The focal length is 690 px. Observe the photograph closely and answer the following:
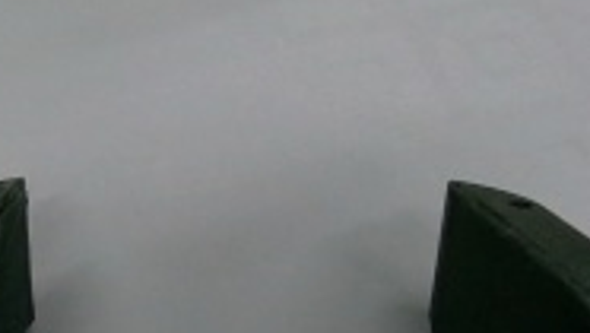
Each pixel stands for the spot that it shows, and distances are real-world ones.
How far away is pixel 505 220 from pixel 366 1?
0.259 feet

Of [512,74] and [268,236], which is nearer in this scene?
[268,236]

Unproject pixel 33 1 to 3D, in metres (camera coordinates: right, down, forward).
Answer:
(-0.056, -0.035, 0.141)

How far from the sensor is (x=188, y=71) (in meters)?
0.136

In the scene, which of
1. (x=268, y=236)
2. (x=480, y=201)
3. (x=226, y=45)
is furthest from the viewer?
(x=226, y=45)

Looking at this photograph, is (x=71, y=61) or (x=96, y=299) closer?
(x=96, y=299)

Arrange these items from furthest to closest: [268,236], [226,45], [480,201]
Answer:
1. [226,45]
2. [268,236]
3. [480,201]

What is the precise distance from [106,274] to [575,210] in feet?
0.271

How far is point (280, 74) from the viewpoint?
13.9cm

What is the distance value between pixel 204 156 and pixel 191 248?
19 millimetres

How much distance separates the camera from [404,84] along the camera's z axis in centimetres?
14.2

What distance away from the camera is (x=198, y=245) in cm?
11.6

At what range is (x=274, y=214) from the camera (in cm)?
12.2

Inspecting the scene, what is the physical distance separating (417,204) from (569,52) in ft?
0.167

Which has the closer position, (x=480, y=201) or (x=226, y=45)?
(x=480, y=201)

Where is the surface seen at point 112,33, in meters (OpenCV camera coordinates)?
(-0.038, -0.028, 0.139)

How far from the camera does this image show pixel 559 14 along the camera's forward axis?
0.157 m

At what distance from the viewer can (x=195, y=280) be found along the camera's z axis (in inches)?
4.45

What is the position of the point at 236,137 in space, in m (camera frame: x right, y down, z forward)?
(-0.011, -0.005, 0.129)

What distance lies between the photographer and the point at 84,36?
0.138 m

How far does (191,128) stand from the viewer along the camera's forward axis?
12.9cm

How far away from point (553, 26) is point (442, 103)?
3.3 cm
